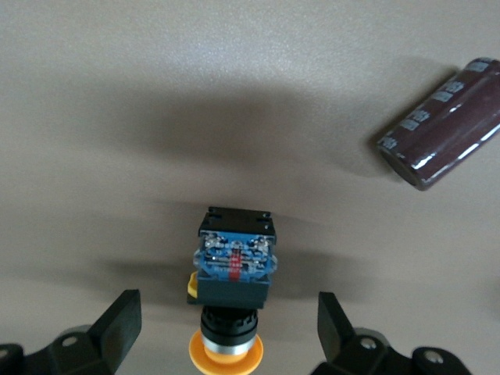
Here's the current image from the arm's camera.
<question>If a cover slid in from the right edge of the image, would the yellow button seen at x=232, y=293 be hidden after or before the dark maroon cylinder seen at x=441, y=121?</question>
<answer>after</answer>
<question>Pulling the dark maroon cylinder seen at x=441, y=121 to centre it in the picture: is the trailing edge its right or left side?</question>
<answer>right</answer>
